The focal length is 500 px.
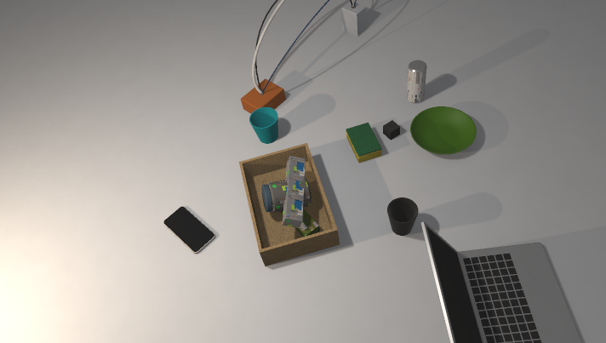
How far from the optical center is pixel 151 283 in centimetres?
128.5

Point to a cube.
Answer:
(391, 129)

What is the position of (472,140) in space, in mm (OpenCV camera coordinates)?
(473, -86, 1388)

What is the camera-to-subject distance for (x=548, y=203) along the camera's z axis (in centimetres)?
127.8

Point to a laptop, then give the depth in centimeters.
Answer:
[505,311], 111.5 centimeters

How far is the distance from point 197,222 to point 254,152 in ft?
0.926

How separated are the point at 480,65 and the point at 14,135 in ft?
5.181

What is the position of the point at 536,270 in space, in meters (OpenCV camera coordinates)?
(0.546, 0.231, 1.164)

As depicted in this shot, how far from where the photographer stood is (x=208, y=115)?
1635mm

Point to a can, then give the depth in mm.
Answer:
(416, 81), 1472 mm

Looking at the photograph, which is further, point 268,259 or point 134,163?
point 134,163

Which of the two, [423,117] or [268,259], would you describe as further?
[423,117]

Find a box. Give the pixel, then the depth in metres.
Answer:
(294, 192), 1.286 metres

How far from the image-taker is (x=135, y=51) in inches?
74.68

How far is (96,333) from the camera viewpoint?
122.2cm

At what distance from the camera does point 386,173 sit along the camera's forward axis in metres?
1.402

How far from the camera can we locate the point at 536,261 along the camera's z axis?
1.176 m

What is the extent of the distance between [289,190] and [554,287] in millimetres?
662

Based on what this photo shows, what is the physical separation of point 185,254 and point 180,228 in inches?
3.10

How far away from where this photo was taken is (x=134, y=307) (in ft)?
4.105

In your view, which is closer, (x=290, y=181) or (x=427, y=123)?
(x=290, y=181)
